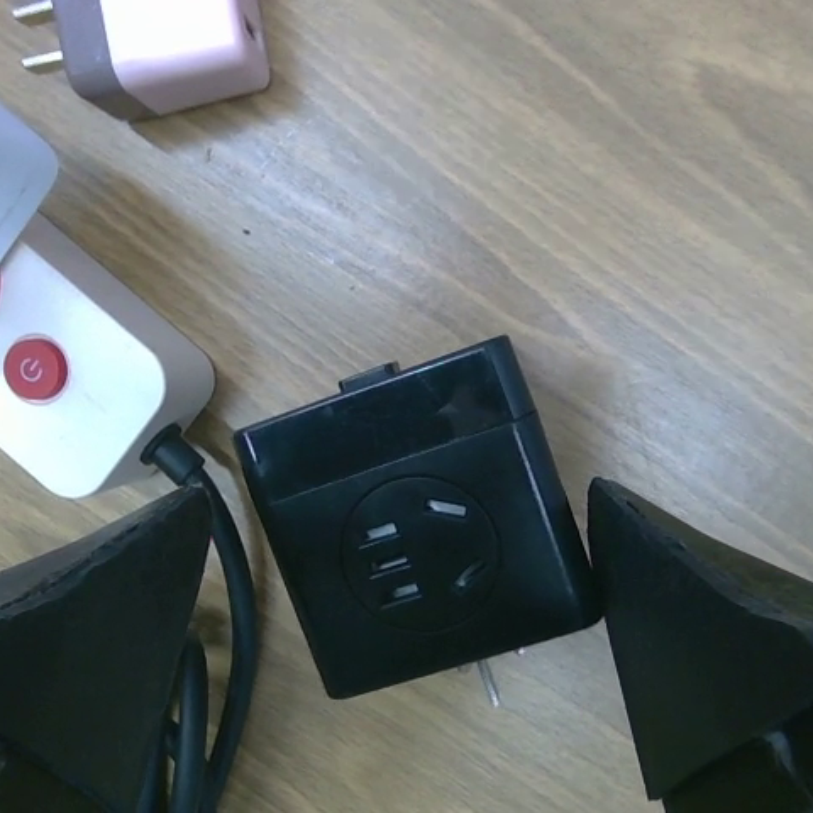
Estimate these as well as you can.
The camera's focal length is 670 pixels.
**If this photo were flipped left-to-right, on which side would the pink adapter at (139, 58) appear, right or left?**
right

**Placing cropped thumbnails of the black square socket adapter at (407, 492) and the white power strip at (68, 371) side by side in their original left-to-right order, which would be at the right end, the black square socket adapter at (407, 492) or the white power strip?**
the black square socket adapter

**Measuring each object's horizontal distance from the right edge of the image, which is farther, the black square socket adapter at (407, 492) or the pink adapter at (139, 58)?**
the pink adapter

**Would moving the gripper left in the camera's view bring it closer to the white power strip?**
yes

